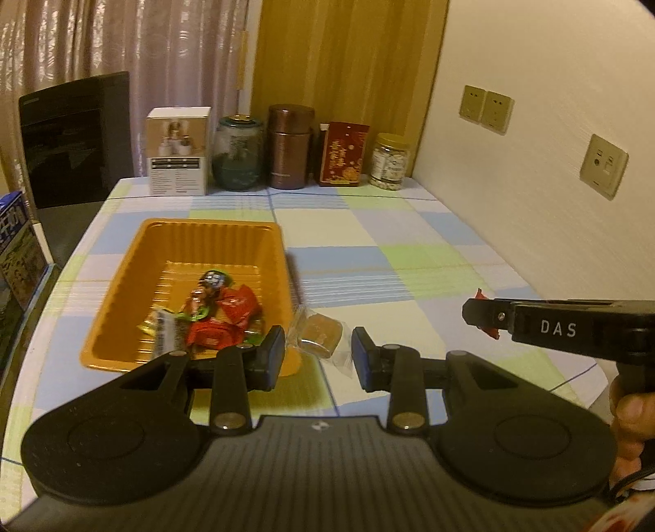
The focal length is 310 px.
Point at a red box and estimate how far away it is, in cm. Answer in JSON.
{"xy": [344, 153], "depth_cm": 70.8}
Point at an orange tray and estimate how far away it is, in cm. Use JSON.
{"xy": [122, 266], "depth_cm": 31.9}
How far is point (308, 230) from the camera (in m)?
0.576
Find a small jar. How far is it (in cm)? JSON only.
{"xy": [390, 162], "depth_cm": 75.0}
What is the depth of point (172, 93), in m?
1.241
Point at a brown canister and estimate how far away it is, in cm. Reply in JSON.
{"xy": [288, 147], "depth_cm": 66.0}
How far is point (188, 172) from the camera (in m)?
0.594
